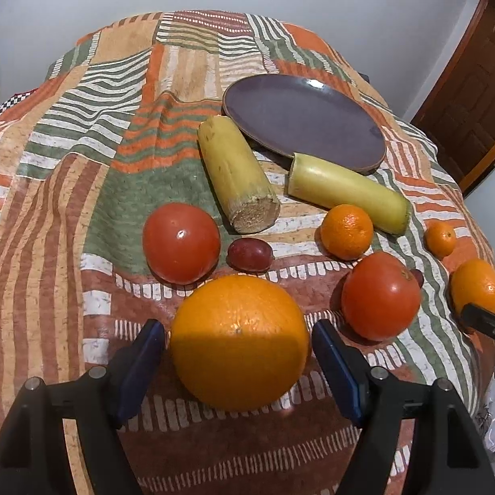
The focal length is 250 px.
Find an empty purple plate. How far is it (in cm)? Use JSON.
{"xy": [303, 116], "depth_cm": 25.0}
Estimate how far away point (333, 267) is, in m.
0.154
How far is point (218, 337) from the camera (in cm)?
9.0
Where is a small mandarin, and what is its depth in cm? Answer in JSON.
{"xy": [347, 231], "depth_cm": 14.3}
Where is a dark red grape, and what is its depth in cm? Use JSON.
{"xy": [250, 255], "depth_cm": 14.1}
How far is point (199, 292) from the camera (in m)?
0.104
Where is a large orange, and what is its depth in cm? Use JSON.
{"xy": [239, 341], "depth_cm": 8.9}
